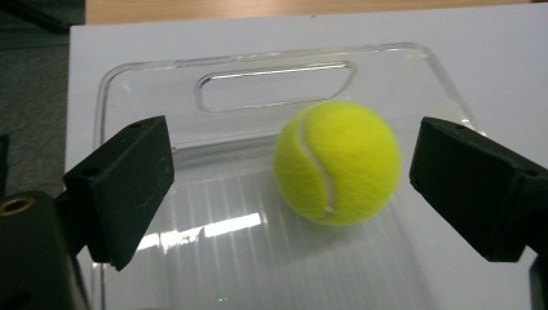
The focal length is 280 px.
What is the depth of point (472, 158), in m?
0.072
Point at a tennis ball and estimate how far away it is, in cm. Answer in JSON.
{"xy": [335, 164], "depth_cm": 12.2}
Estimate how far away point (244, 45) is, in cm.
23.7
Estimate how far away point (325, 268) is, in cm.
16.5
